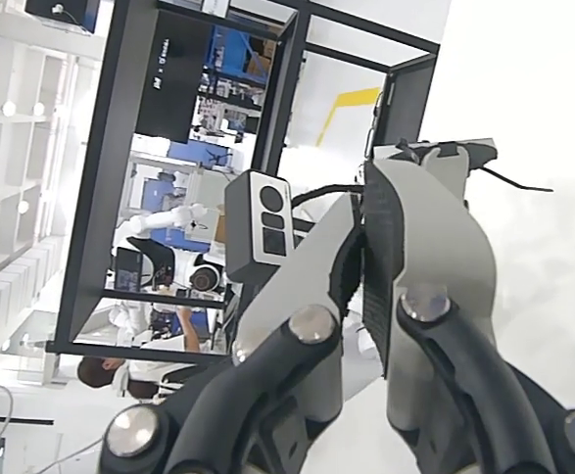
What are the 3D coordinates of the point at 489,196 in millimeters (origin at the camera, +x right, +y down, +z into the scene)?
(199, -34, 456)

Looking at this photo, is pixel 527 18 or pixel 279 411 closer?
pixel 279 411

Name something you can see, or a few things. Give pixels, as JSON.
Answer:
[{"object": "tie", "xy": [523, 186]}]

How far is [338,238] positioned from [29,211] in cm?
609.2

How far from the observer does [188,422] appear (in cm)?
7.7

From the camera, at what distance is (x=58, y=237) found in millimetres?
5796

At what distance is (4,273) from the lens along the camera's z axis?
5263 millimetres

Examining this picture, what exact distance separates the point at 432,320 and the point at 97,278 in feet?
3.71

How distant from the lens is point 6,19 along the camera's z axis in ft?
13.68

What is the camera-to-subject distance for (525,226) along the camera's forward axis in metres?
0.40

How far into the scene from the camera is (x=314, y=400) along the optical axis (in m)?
0.09

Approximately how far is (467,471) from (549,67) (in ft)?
1.38

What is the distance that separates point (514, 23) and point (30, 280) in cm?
574.8

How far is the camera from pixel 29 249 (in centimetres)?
560.9

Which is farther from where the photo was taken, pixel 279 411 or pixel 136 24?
pixel 136 24

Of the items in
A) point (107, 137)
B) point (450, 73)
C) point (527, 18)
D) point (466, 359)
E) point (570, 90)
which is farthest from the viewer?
point (107, 137)

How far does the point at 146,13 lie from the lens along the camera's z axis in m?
0.99

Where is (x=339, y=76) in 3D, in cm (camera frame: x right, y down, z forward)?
(30.8, -101.4, 303.8)
